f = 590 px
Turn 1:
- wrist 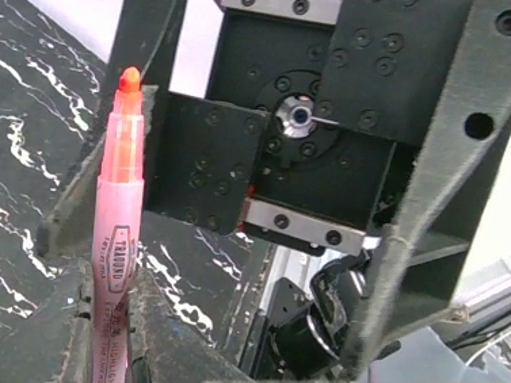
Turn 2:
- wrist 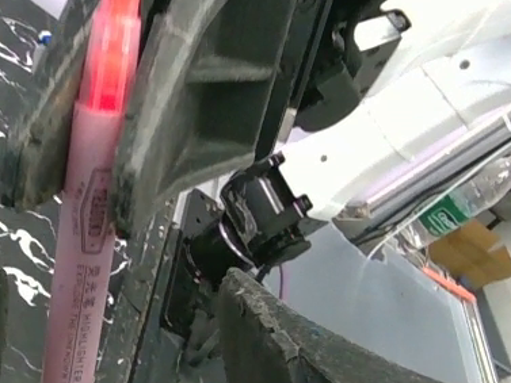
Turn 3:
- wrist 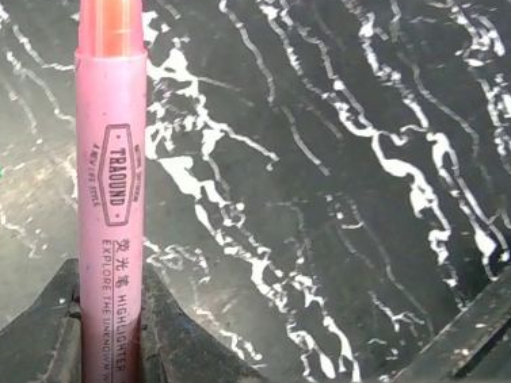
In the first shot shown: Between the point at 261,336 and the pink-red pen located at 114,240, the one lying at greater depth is the point at 261,336.
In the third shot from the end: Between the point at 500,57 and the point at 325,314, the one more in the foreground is the point at 500,57.
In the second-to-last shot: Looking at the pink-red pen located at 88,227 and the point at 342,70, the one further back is the point at 342,70.
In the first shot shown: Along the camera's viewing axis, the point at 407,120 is 21 cm out.
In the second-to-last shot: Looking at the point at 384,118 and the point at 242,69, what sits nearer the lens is the point at 242,69.
